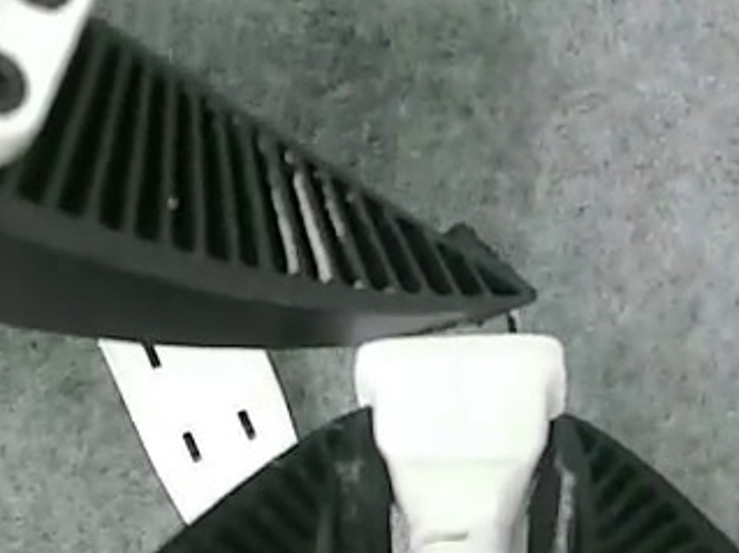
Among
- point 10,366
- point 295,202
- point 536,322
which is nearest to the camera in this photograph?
point 295,202

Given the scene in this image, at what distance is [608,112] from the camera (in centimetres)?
25.4

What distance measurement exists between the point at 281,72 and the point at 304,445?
0.138 metres

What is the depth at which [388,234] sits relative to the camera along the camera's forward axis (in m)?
0.111

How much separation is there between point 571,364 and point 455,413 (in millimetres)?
150

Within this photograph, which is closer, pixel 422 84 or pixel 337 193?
pixel 337 193

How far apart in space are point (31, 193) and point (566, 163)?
0.604ft

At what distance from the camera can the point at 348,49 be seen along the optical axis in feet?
0.791

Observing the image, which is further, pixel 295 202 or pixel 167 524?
pixel 167 524

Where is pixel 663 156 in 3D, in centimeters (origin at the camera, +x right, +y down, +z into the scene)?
(7.4, -3.1, 25.8)

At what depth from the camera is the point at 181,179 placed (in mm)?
96

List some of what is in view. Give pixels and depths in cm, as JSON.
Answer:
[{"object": "white two-prong plug", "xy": [457, 452], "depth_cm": 11.3}, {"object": "loose white outlet", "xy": [202, 422], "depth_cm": 22.4}]

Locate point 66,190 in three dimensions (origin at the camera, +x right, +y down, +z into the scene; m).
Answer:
(-0.024, -0.007, 0.089)

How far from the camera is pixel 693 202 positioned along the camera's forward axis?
0.261 meters

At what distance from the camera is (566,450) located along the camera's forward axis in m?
0.112

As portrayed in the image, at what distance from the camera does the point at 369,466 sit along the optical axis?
114mm

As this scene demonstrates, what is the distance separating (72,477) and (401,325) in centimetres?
15.2

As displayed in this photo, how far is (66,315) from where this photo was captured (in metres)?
0.093
